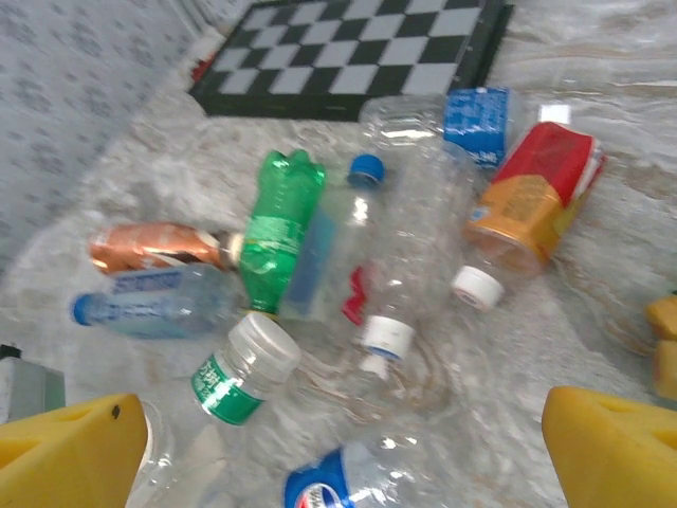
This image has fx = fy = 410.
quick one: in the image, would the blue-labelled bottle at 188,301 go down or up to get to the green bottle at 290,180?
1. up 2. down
1
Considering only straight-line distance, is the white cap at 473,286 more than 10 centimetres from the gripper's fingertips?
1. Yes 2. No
1
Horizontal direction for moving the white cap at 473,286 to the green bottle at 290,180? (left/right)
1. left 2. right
1
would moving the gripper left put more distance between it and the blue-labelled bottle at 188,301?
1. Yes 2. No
2
